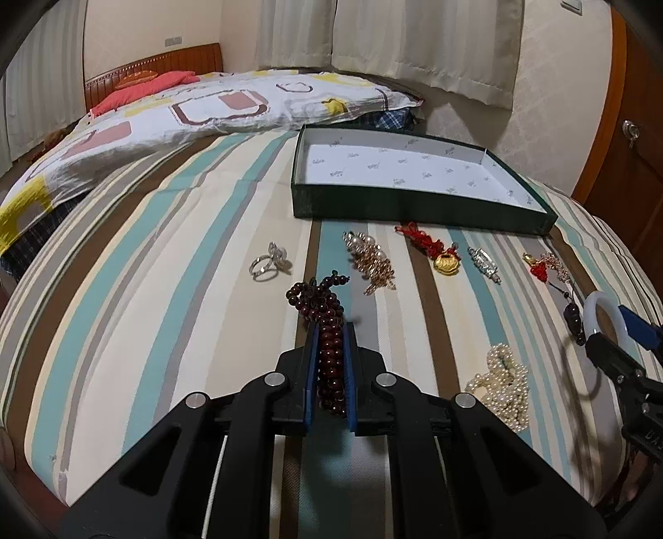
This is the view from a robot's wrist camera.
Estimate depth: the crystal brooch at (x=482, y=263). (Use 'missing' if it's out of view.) ~19.6 centimetres
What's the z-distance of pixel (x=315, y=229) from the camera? ~21.5 centimetres
